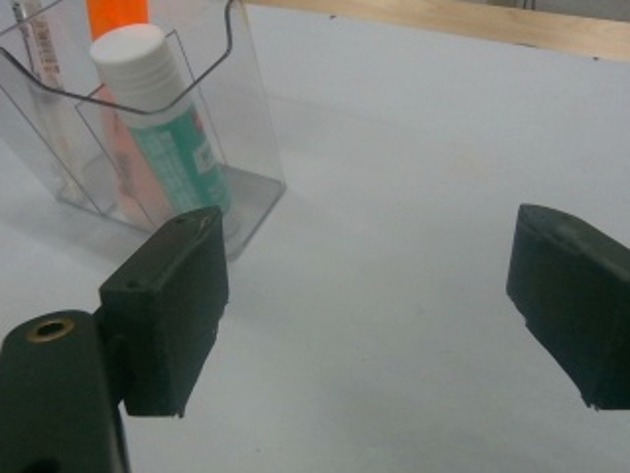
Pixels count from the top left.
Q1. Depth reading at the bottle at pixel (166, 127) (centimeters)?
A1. 14.8 cm

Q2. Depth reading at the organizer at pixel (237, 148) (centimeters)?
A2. 18.3 cm

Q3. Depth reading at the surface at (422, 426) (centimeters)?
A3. 15.3 cm

